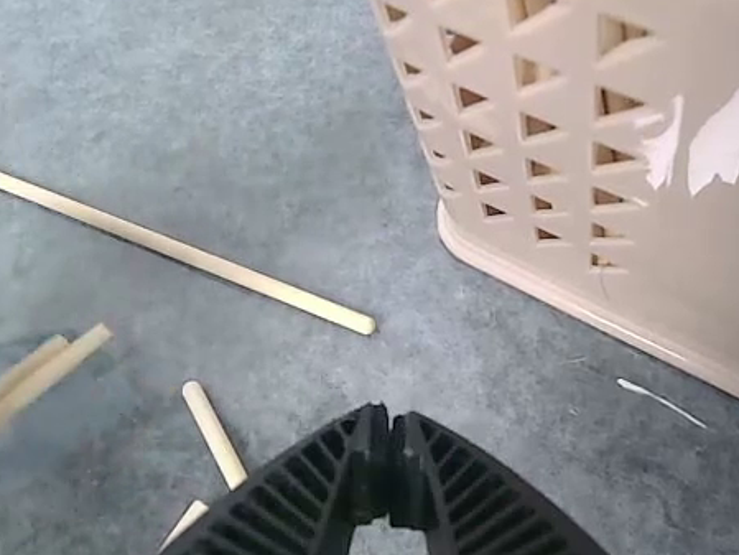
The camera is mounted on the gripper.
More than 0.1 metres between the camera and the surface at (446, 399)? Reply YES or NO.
YES
